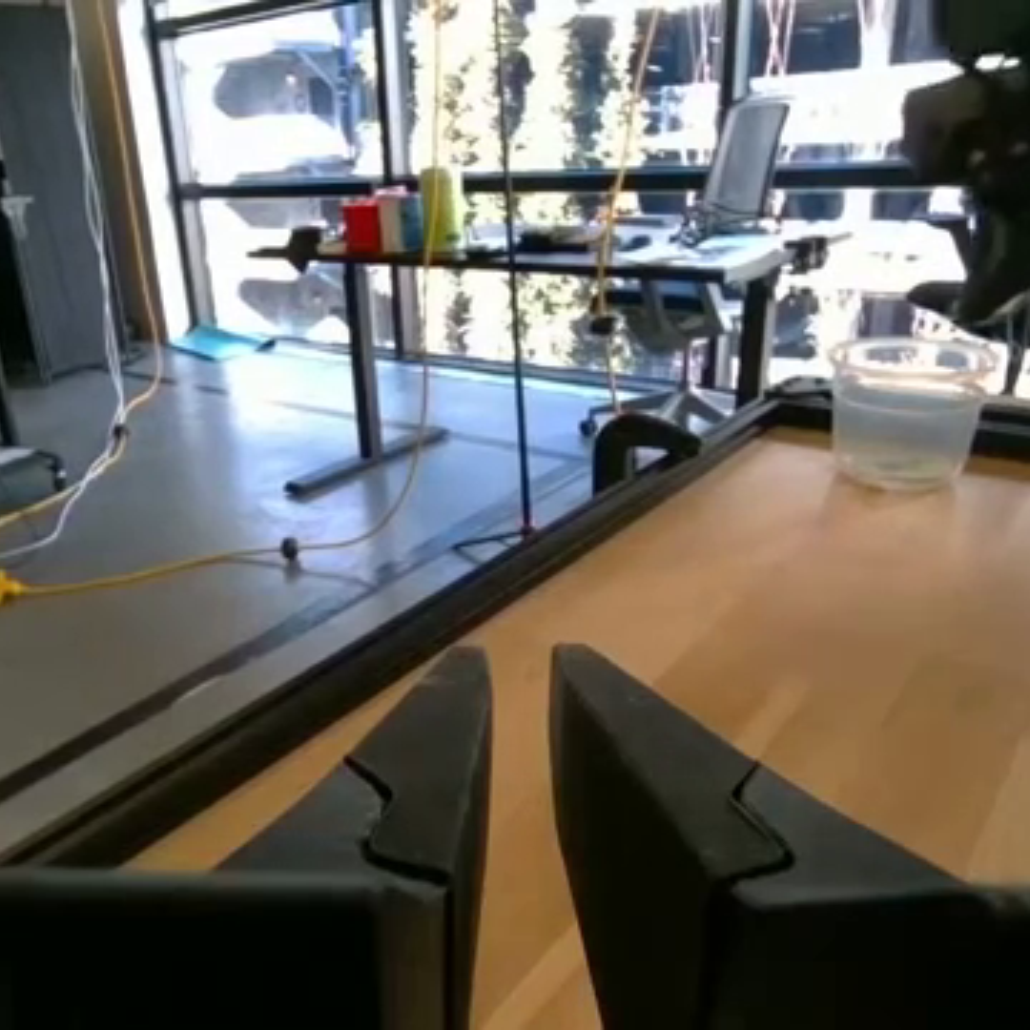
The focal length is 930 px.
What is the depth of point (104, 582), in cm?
246.4
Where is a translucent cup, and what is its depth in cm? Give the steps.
Position in the image: (905, 381)
Endpoints: (914, 341), (914, 490)
Size in the image = 490 - 341 = 149 px
Physical size ~ 10.3 cm
Distance = focal length * physical size / size in the image = 930 * 10.3 / 149 = 64.3 cm
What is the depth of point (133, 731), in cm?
182.6
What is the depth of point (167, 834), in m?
0.363
